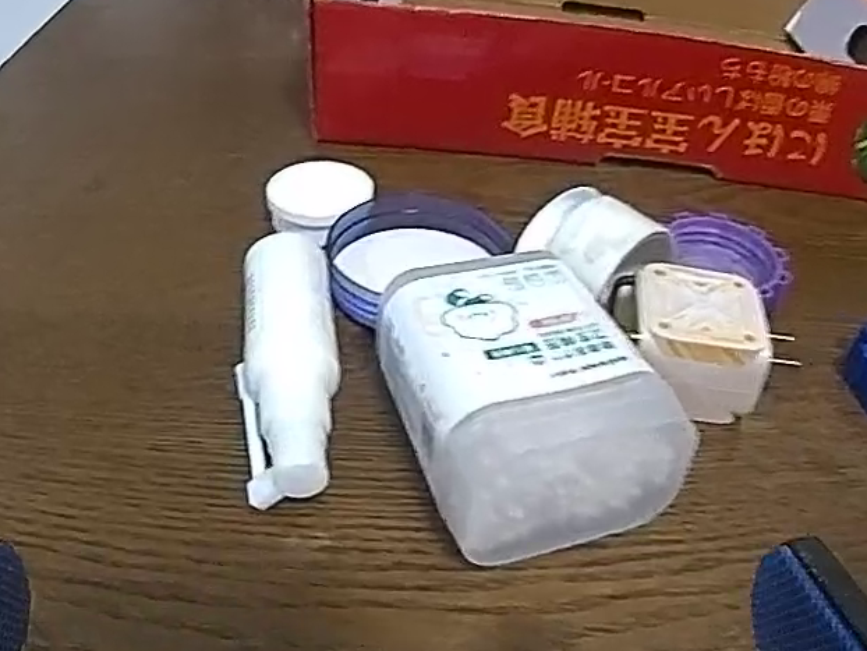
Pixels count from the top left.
I want to know how far the white tube bottle is from the camera.
About 23.9 cm from the camera.
Width of the white tube bottle please.
I'd put it at 3.0 cm.
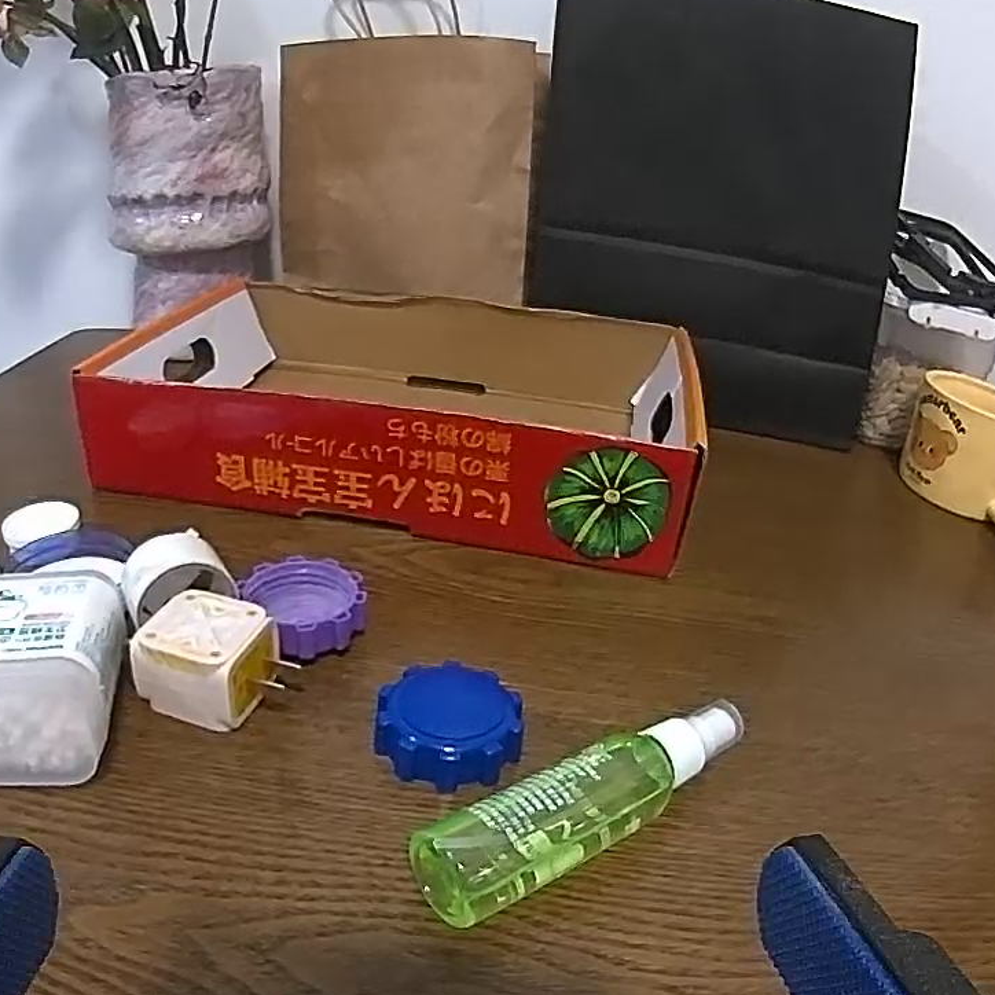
I want to know how far the red box is from the camera.
About 37.9 cm from the camera.
Width of the blue cap at [448, 724] please.
I'd put it at 5.1 cm.
